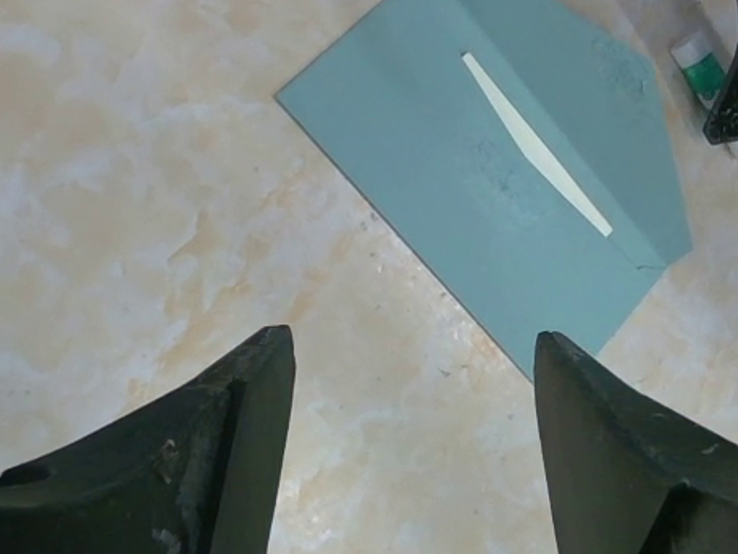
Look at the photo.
[INFO] distance camera to point (x=338, y=517): 34.3 centimetres.
[INFO] point (x=381, y=517)/point (x=16, y=238) closer to camera: Point (x=16, y=238).
[INFO] point (x=307, y=121) depth value: 33.6 centimetres.
[INFO] point (x=633, y=477) depth value: 7.9 centimetres.
[INFO] point (x=344, y=288) range from camera: 34.3 centimetres.
[INFO] distance camera to point (x=473, y=318): 36.5 centimetres.
